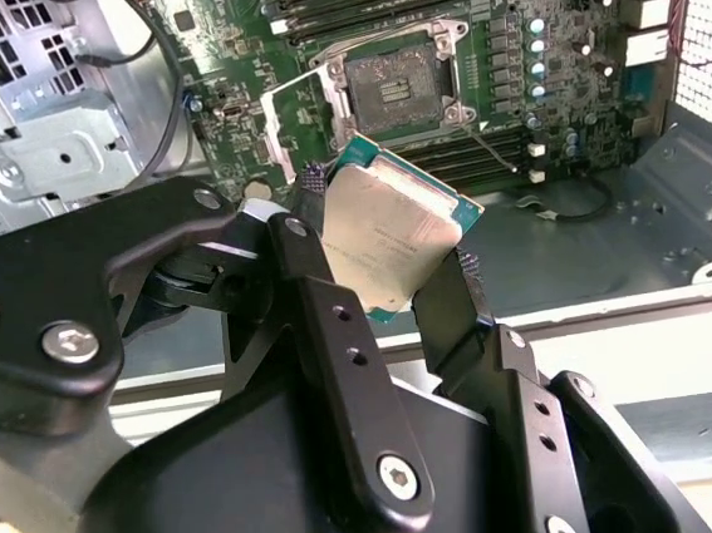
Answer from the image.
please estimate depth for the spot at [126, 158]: The camera is separated from the spot at [126, 158] by 275mm.
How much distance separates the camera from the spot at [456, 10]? The spot at [456, 10] is at a depth of 307mm.
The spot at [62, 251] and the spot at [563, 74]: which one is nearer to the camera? Of the two, the spot at [62, 251] and the spot at [563, 74], the one nearest the camera is the spot at [62, 251].
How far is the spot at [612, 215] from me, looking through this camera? The picture puts the spot at [612, 215] at a depth of 324mm.
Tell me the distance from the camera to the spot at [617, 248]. The range from the camera to the spot at [617, 248] is 295mm.
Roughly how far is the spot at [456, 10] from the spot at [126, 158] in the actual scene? The actual distance between the spot at [456, 10] and the spot at [126, 158] is close to 216mm.
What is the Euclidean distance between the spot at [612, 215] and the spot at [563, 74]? A string stretched from the spot at [612, 215] to the spot at [563, 74] would measure 98mm.
